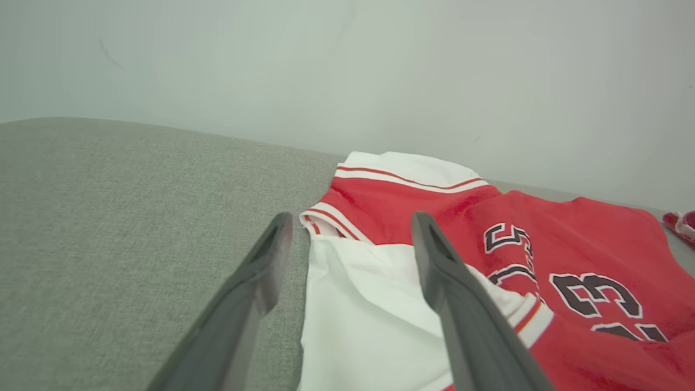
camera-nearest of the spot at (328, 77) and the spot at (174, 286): The spot at (174, 286).
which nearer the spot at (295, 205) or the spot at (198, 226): The spot at (198, 226).
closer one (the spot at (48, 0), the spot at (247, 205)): The spot at (247, 205).
